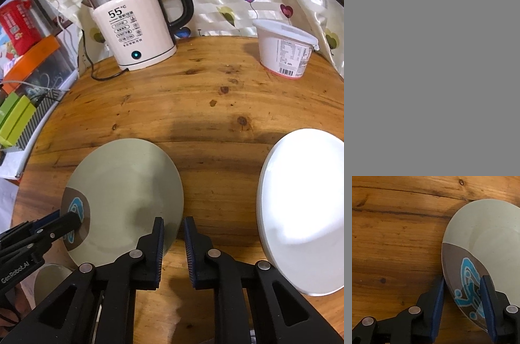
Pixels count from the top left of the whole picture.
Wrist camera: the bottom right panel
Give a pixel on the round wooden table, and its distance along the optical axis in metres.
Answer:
(360, 197), 0.148 metres

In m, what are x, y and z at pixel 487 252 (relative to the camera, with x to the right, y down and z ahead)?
(0.051, -0.007, 0.150)

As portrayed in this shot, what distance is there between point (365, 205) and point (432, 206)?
7.4 cm

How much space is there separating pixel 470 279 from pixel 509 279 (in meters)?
0.05

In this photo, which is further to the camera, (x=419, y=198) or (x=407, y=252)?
(x=419, y=198)

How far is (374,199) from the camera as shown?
0.495ft

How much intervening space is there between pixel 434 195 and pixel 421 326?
0.470 ft

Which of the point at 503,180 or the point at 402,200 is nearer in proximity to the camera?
the point at 402,200

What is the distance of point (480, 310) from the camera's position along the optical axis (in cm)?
11.6

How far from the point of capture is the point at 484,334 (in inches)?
5.02

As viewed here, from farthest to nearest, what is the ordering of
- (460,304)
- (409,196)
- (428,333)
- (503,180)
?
(503,180), (409,196), (460,304), (428,333)

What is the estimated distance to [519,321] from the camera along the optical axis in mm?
65

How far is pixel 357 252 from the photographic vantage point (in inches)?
5.10

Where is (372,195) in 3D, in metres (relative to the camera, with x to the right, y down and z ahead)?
(-0.073, -0.068, 0.152)

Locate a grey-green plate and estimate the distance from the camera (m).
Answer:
(502, 253), 0.155 m

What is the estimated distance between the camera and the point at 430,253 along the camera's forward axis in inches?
5.67

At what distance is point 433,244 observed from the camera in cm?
14.8

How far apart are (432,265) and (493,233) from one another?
0.07 m

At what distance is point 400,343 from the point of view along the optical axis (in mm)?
61
